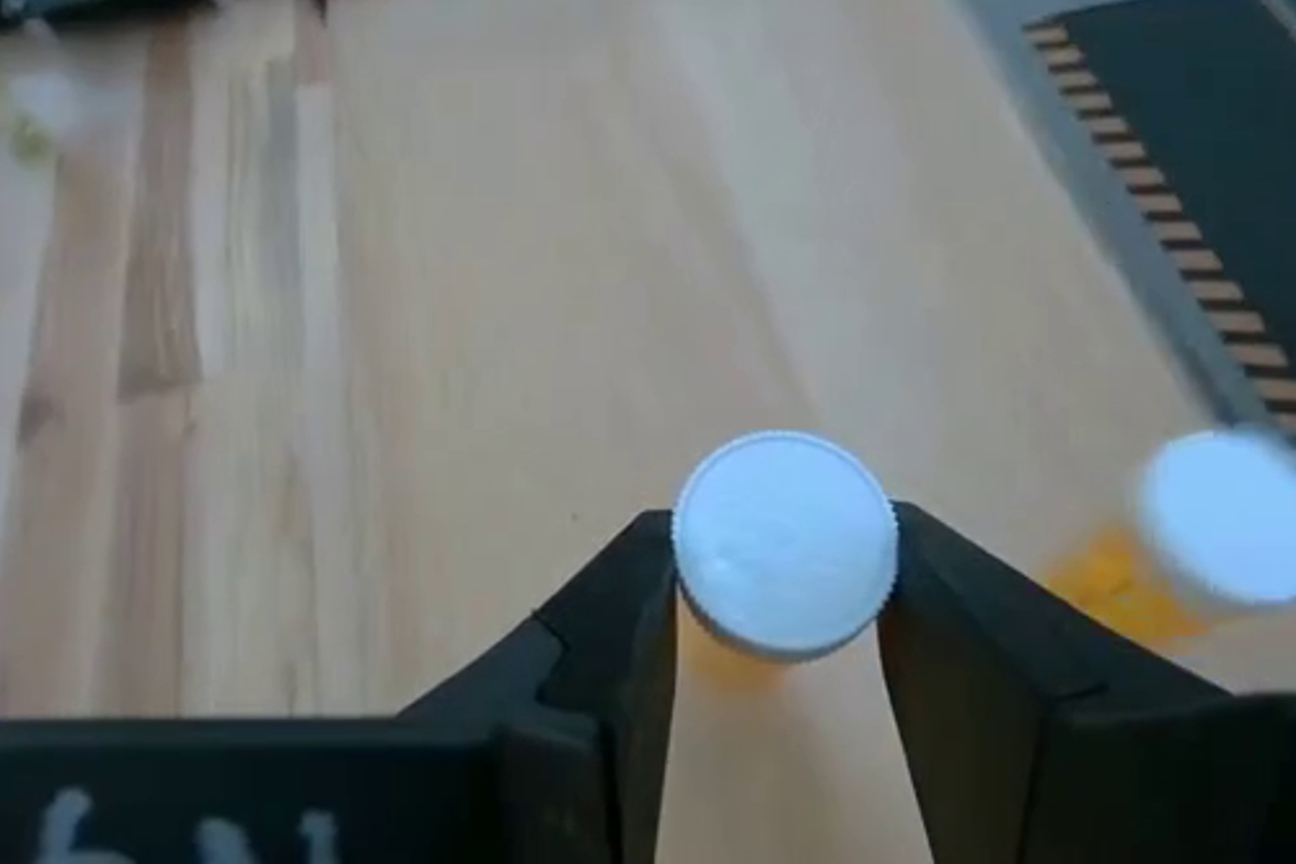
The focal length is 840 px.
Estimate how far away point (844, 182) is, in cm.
22.8
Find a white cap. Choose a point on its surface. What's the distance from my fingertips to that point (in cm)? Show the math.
Where the fingertips would meet: at (766, 545), depth ≈ 10.9 cm
White cap: at (787, 529), depth ≈ 9.3 cm
Ahead = object depth − fingertip depth = 9.3 − 10.9 = -1.6 cm
Right of the fingertips ≈ 0.1 cm
Down from the fingertips ≈ -0.5 cm
Distance = √(ahead² + right² + down²) = √((-1.6)² + 0.1² + (-0.5)²) = 1.7 cm
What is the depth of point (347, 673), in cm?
31.8
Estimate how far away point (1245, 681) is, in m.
0.16
